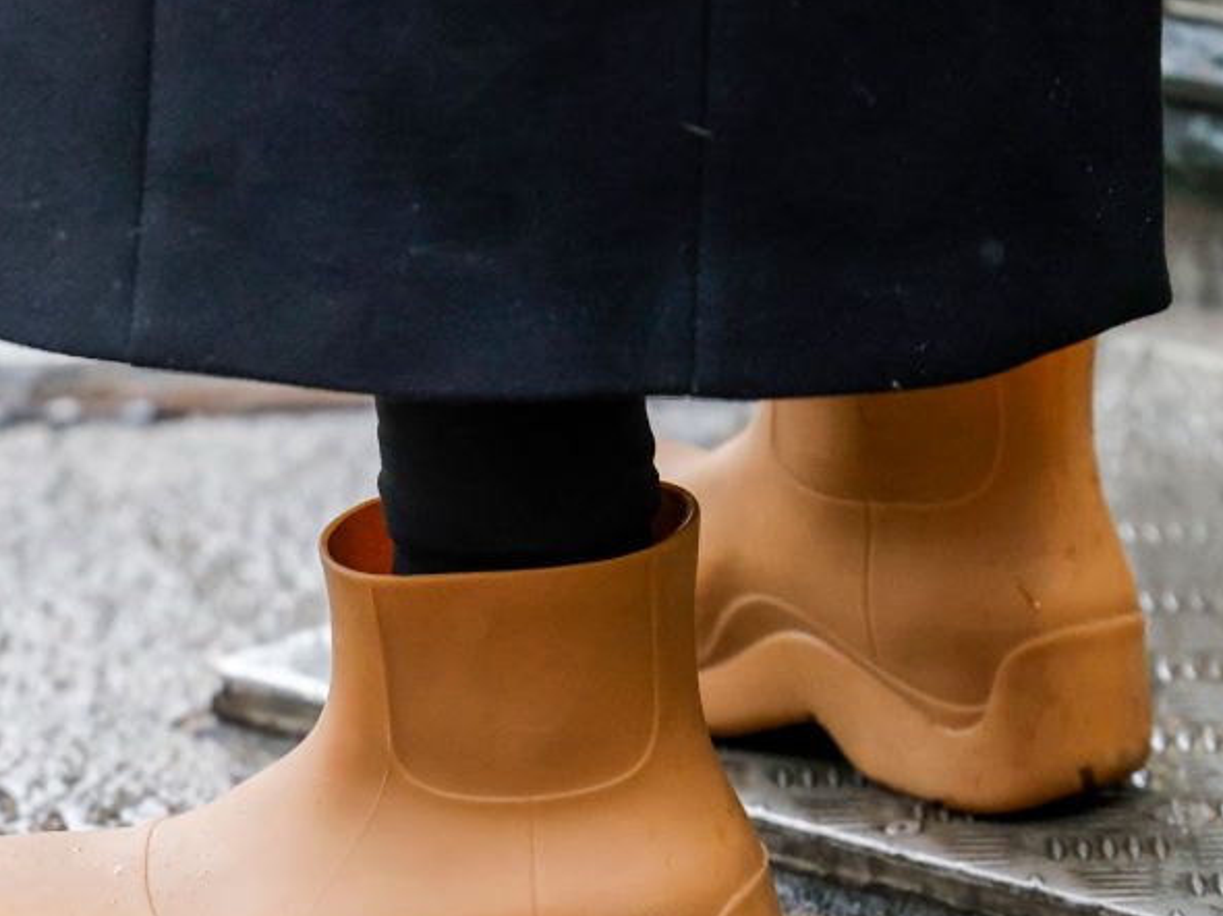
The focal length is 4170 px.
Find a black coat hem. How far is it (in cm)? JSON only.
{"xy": [537, 382], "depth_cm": 132.2}
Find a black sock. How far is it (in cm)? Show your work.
Location: (515, 481)
Edges: (382, 485), (658, 477)
Size in pixels = √((658 − 382)² + (485 − 477)²) = 276 px
Physical size ≈ 9.6 cm
Depth = focal length × physical size ÷ size in pixels = 4170 × 9.6 ÷ 276 = 145.0 cm
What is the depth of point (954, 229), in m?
1.343
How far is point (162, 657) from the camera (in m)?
1.974
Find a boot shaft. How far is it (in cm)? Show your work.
Location: (513, 662)
Edges: (334, 666), (695, 662)
Size in pixels = √((695 − 334)² + (666 − 662)²) = 361 px
Physical size ≈ 12.8 cm
Depth = focal length × physical size ÷ size in pixels = 4170 × 12.8 ÷ 361 = 147.9 cm
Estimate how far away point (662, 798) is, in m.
1.494
